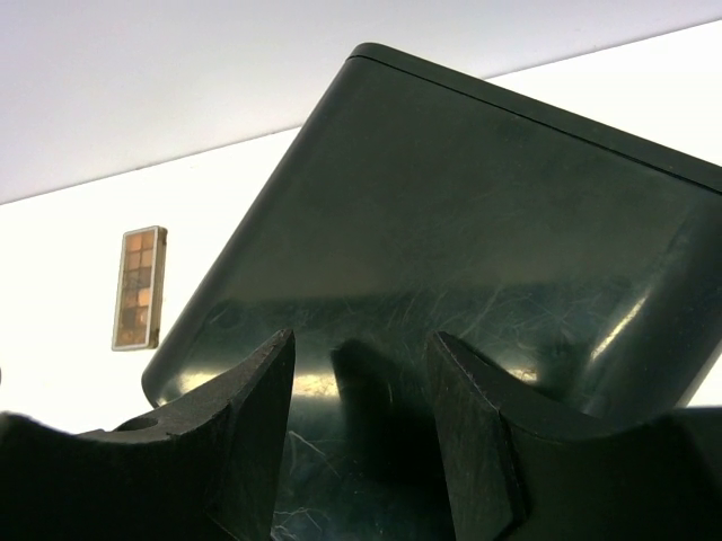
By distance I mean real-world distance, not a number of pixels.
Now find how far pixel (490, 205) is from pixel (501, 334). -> 1.8in
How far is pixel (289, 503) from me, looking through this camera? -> 6.3in
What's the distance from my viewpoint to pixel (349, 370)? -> 6.5in
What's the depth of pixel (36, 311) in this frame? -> 20.3in
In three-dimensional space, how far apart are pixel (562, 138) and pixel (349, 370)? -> 4.4in
